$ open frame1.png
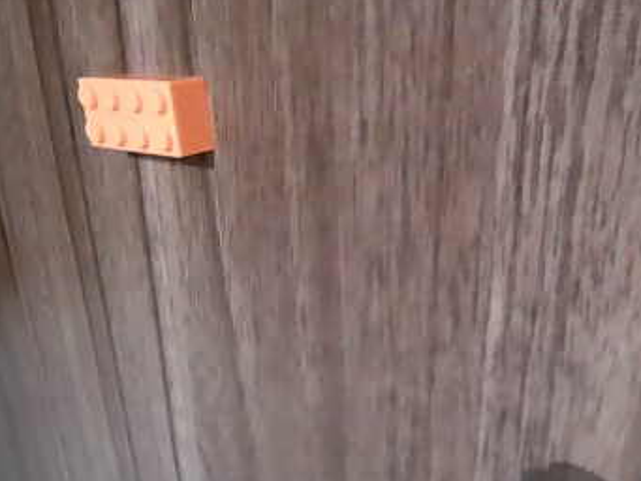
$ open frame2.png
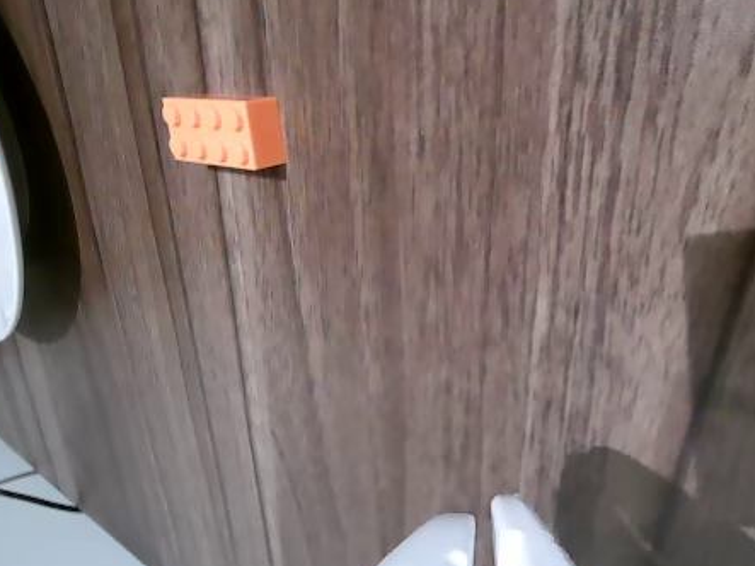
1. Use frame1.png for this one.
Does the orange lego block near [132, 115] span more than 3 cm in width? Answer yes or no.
no
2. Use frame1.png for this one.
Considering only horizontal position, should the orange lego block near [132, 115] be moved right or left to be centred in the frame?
right
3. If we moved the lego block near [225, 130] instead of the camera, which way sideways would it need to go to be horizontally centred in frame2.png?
right
